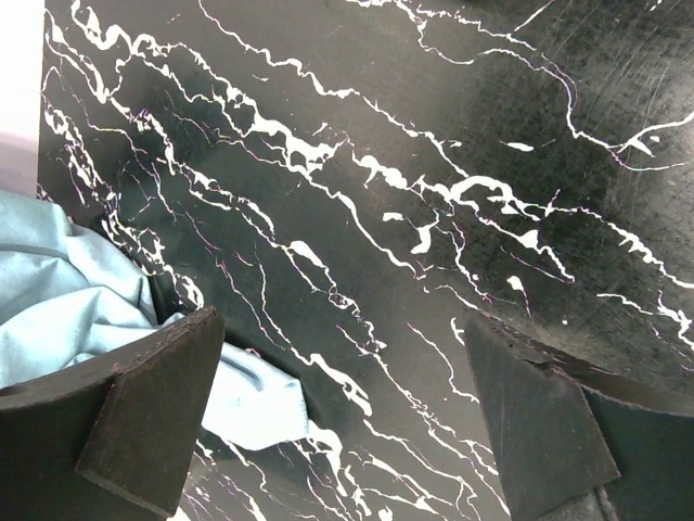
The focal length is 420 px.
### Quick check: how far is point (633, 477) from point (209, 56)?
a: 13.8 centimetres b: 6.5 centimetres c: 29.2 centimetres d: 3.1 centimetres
c

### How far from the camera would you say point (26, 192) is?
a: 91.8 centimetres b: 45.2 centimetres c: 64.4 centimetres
b

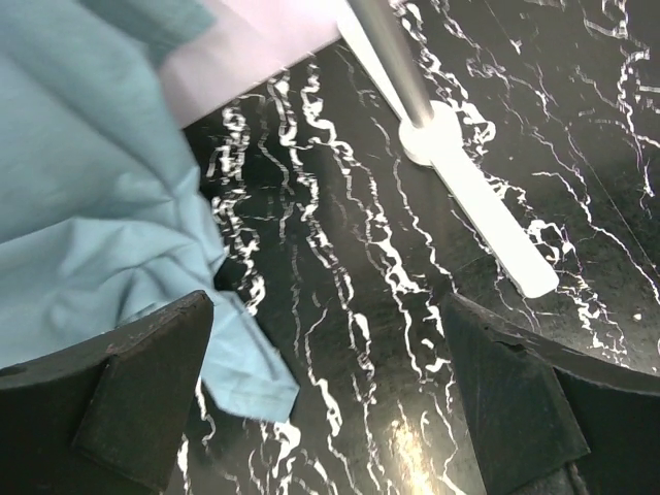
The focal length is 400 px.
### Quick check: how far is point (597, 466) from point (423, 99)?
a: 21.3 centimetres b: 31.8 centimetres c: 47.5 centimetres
b

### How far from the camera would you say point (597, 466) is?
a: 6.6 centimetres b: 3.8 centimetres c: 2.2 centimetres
a

